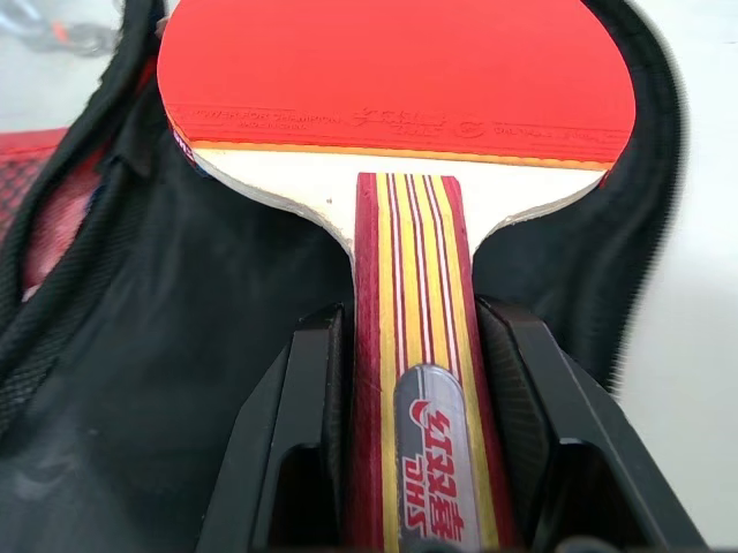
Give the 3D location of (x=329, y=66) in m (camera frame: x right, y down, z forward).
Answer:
(-0.009, -0.057, 0.123)

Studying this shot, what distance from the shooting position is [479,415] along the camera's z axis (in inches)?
2.85

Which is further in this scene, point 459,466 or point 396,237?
point 396,237

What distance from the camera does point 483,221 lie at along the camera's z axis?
10.7 centimetres

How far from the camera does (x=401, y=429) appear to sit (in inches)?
2.75

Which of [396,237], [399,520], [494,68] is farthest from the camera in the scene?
[494,68]

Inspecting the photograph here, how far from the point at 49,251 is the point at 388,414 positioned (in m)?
0.126

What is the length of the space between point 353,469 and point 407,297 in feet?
0.101

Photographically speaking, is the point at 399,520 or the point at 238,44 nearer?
the point at 399,520

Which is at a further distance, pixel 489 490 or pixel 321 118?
pixel 321 118

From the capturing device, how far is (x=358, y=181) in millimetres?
107

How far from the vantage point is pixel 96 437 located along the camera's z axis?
11.4cm

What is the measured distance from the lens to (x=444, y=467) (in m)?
0.067

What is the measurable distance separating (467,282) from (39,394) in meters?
0.114

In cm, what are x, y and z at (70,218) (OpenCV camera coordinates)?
(-9.4, -1.9, 14.6)

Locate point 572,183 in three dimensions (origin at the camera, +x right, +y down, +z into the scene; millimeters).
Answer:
(54, -24, 116)

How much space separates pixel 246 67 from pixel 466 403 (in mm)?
103

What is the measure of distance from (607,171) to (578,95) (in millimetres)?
25

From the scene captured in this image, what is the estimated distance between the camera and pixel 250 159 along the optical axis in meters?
0.112

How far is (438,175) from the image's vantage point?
10.9 cm

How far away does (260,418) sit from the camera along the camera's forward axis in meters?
0.063

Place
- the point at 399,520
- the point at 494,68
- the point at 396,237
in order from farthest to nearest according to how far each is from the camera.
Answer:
the point at 494,68 > the point at 396,237 > the point at 399,520

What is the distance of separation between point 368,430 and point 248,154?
7.4cm
